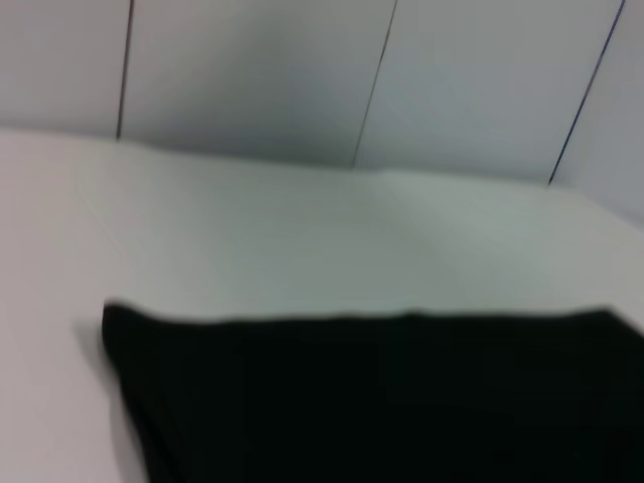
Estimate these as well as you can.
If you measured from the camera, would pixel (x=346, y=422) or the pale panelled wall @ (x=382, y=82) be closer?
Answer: pixel (x=346, y=422)
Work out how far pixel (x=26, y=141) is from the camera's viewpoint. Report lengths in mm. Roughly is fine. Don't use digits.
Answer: six hundred seventy-eight millimetres
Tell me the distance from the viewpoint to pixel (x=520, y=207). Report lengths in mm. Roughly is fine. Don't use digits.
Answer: eight hundred sixty-three millimetres
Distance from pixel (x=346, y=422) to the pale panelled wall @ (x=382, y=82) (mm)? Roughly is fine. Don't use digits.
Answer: five hundred ninety-nine millimetres
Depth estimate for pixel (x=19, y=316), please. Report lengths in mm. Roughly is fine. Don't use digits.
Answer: four hundred millimetres
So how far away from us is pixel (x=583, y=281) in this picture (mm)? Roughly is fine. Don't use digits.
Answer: six hundred sixty-nine millimetres
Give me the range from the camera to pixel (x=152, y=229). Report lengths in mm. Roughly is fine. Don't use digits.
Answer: five hundred forty-nine millimetres
